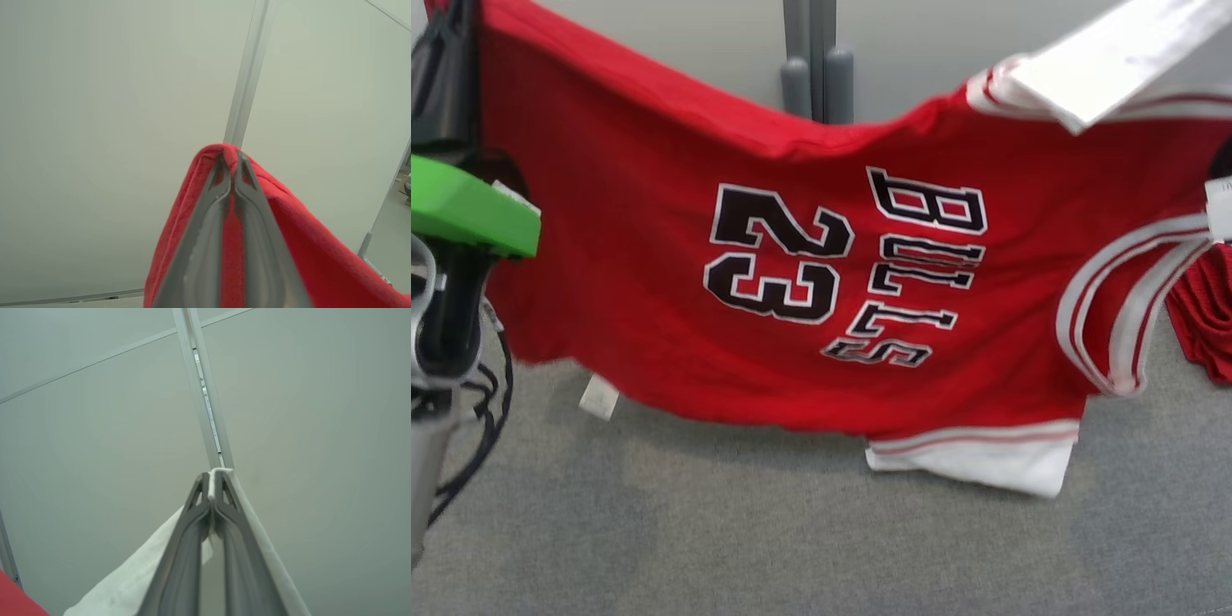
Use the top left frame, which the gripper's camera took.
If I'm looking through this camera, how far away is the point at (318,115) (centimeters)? 55.0 centimeters
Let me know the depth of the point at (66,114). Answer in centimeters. 36.7 centimeters
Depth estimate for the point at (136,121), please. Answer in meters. 0.403 meters
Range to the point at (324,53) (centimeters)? 50.5 centimeters
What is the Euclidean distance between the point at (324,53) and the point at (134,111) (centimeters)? 49.1 centimeters
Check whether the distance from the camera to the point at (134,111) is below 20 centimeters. No
